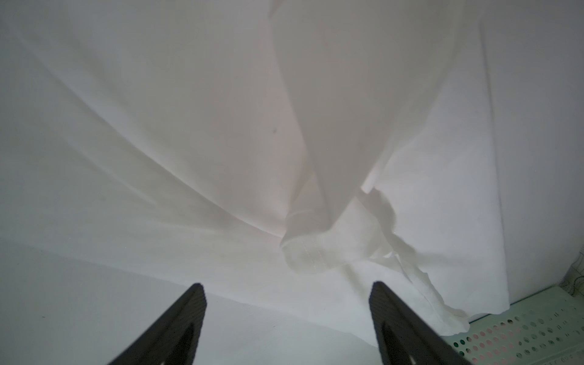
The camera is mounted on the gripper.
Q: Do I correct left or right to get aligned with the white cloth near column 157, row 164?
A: left
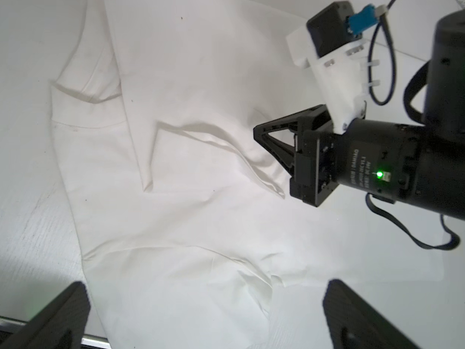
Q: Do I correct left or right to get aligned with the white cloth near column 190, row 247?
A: left
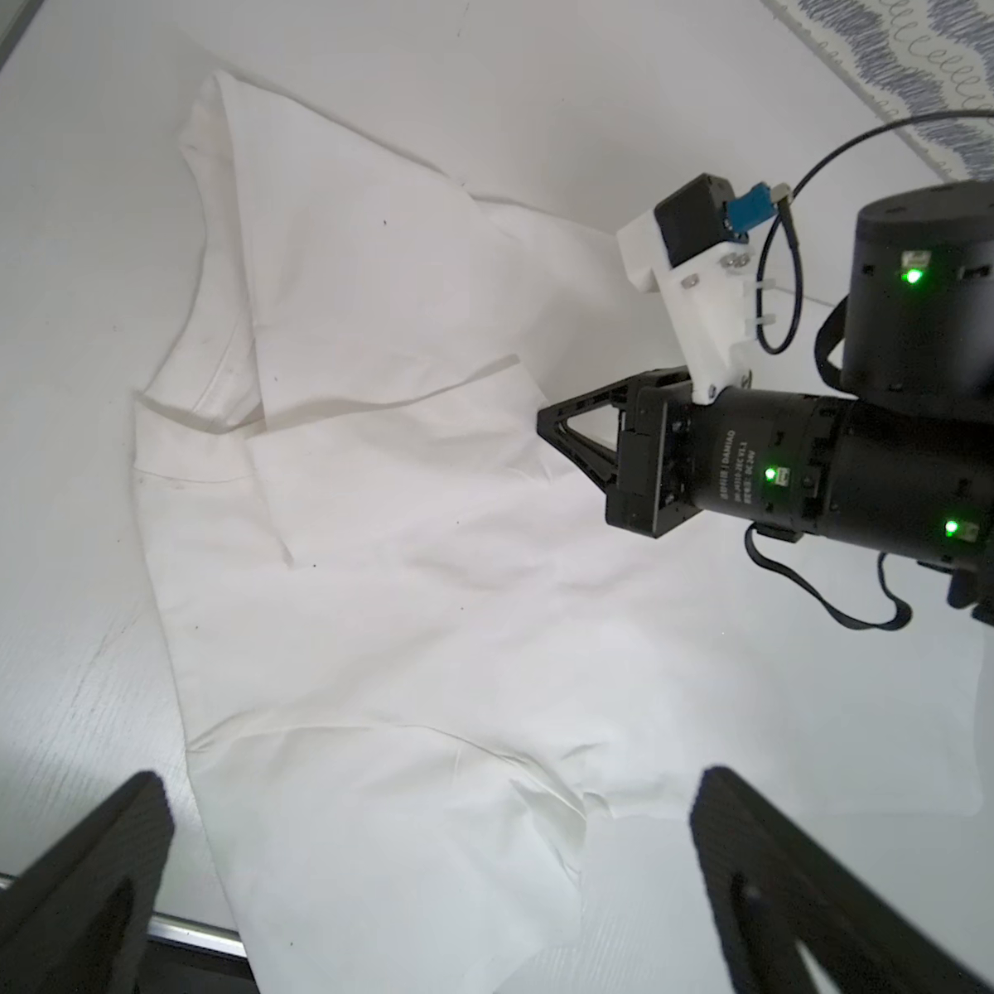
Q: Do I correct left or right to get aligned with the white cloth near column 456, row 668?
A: right
